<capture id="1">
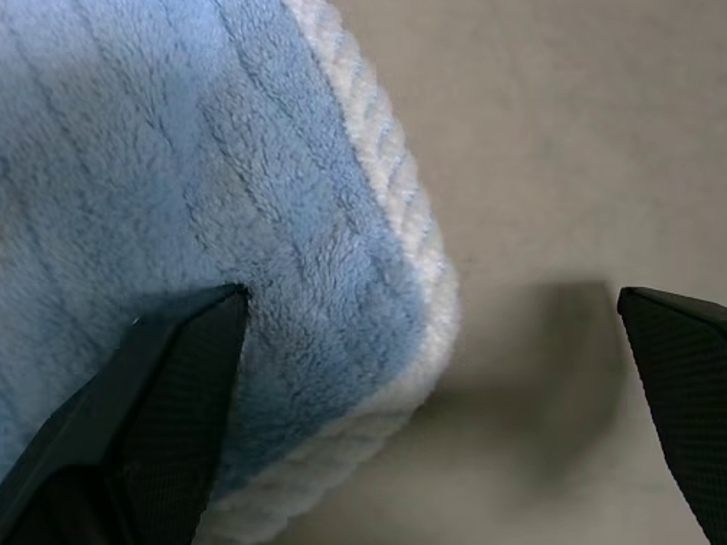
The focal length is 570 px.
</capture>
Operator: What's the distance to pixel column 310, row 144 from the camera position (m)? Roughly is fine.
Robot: 0.11
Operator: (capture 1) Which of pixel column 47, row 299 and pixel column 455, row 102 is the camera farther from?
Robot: pixel column 455, row 102
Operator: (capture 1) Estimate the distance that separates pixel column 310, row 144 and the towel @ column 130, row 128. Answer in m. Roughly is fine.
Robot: 0.03
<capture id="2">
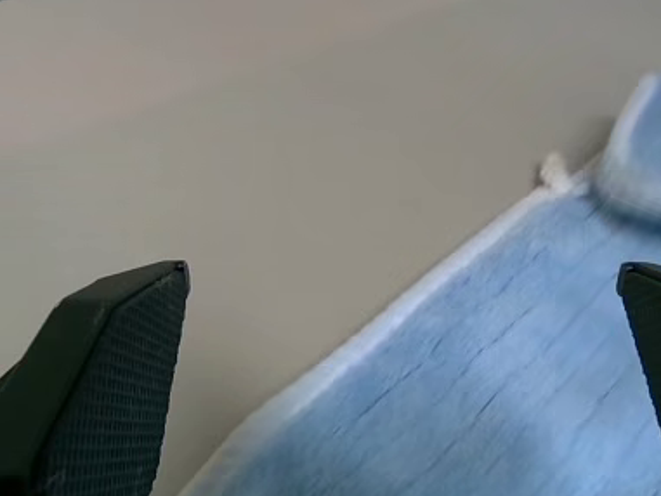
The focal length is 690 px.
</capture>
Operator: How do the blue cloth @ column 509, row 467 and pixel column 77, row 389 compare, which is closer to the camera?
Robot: pixel column 77, row 389
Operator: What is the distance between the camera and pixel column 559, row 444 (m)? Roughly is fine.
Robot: 0.19
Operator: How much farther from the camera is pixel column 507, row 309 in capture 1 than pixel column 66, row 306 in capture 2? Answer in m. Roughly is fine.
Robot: 0.03
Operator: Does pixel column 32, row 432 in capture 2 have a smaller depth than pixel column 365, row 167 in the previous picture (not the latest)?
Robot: yes
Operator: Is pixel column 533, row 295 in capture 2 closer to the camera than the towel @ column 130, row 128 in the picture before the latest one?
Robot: no
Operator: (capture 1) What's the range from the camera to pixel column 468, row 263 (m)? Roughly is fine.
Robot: 0.11
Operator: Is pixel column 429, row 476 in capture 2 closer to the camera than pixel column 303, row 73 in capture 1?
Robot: no
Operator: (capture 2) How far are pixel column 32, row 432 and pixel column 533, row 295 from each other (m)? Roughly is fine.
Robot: 0.20
